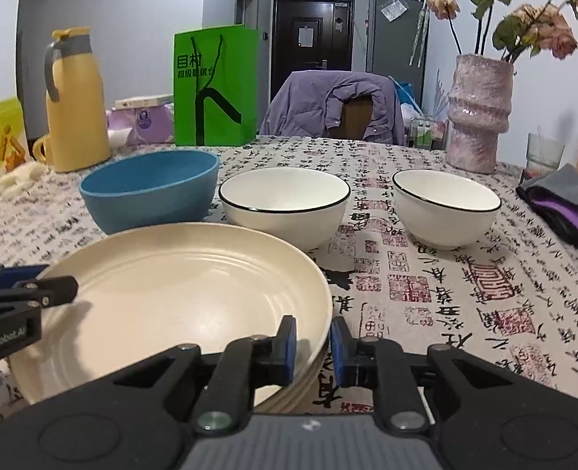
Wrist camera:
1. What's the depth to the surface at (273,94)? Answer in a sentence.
The surface at (273,94) sits 483 cm from the camera.
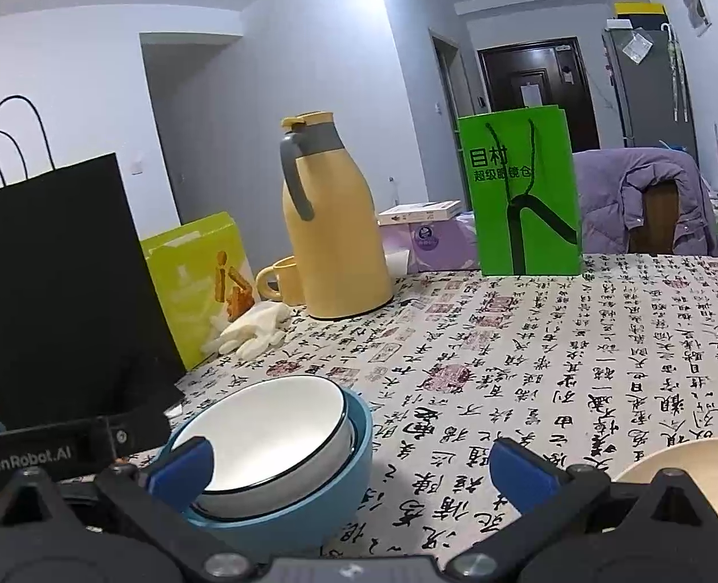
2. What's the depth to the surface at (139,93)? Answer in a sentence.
The surface at (139,93) sits 249 cm from the camera.
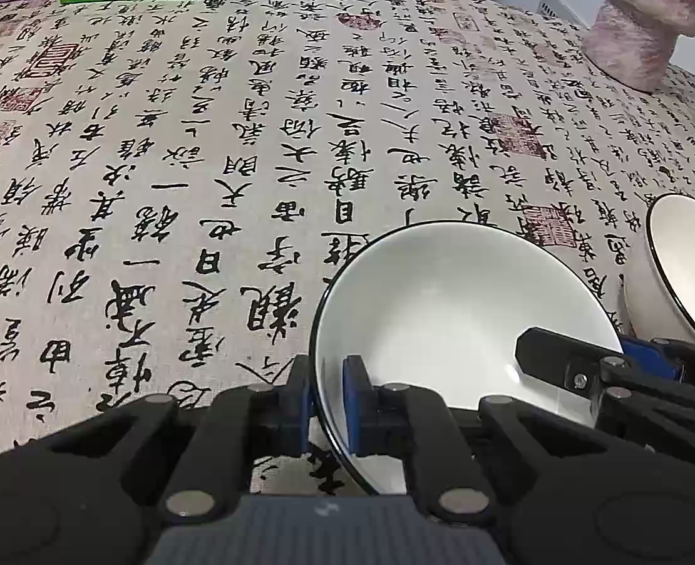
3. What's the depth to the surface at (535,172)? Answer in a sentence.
The surface at (535,172) sits 31 cm from the camera.
